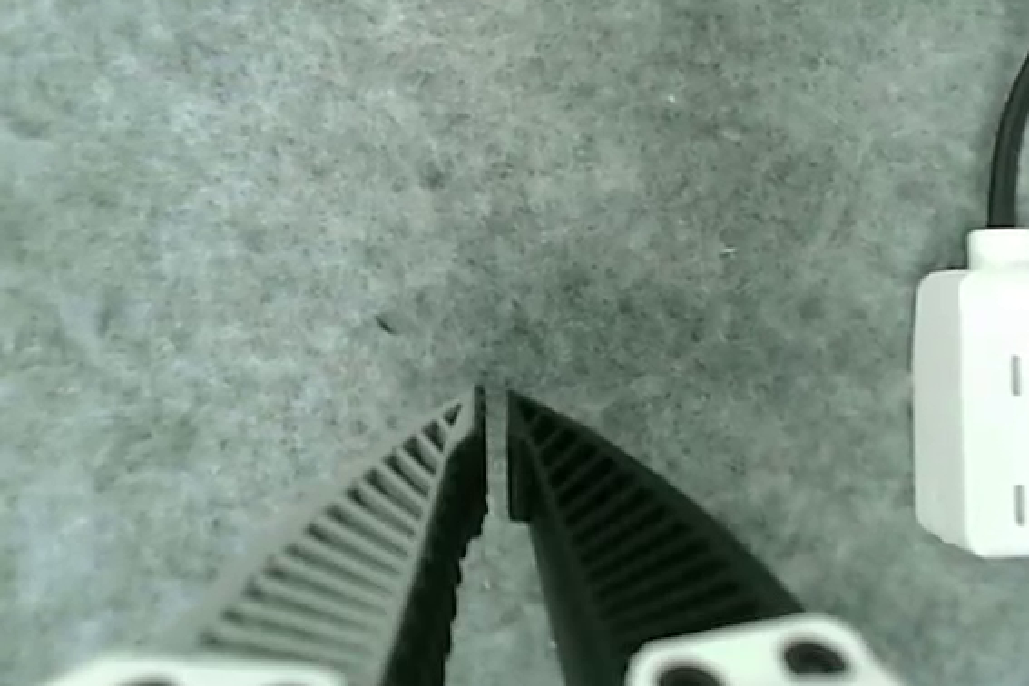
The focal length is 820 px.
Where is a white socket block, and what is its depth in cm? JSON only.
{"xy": [1013, 411], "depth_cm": 13.9}
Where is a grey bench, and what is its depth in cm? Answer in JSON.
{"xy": [325, 64], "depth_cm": 14.4}
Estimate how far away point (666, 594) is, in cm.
8.4
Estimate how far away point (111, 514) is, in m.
0.138
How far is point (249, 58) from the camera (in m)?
0.142
